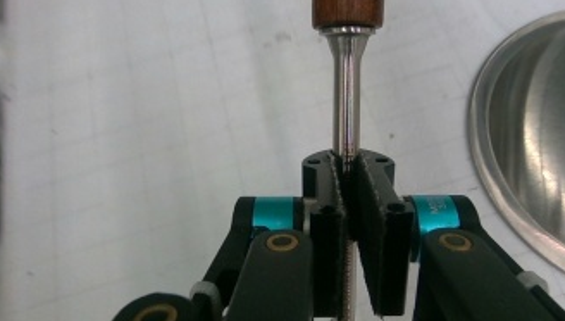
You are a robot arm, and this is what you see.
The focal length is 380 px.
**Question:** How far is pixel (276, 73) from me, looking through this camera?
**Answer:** 0.200 m.

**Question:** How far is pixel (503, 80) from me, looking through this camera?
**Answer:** 0.176 m.

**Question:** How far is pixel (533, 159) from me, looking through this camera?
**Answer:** 0.157 m.

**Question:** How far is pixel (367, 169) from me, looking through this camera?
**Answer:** 0.092 m.

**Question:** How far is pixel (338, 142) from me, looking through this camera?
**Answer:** 0.107 m.

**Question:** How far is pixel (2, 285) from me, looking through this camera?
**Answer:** 0.180 m.

